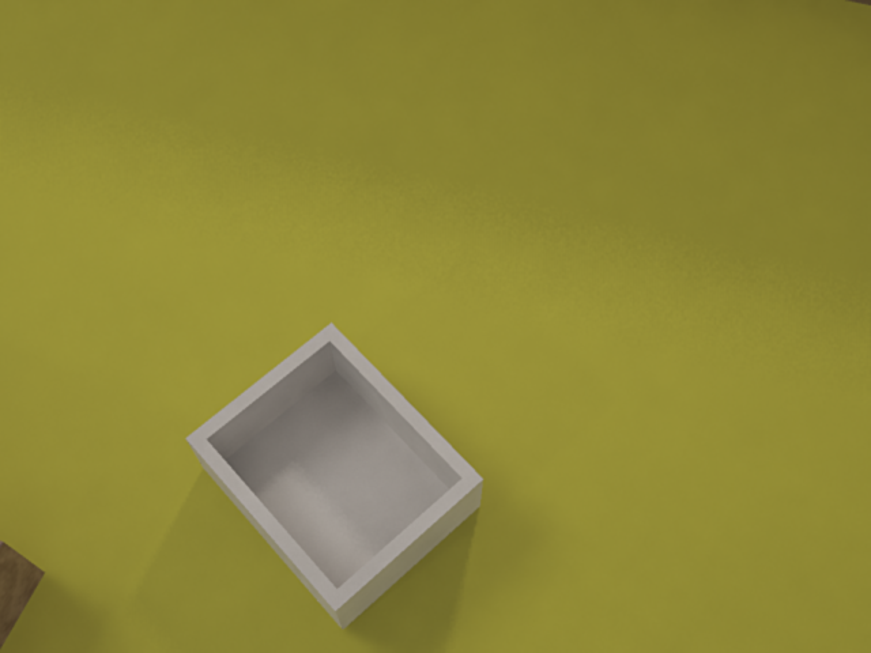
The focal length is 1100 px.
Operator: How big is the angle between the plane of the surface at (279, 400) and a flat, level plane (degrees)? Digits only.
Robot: 90
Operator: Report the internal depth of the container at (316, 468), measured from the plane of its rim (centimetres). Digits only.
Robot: 3.6
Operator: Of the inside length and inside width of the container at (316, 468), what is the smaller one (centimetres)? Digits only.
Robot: 7.6
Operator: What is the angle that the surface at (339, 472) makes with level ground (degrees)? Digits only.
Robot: 0
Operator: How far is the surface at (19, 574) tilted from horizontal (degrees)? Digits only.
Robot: 90
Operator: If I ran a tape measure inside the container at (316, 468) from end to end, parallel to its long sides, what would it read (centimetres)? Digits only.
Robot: 9.6
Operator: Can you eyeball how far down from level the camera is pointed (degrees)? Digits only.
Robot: 64
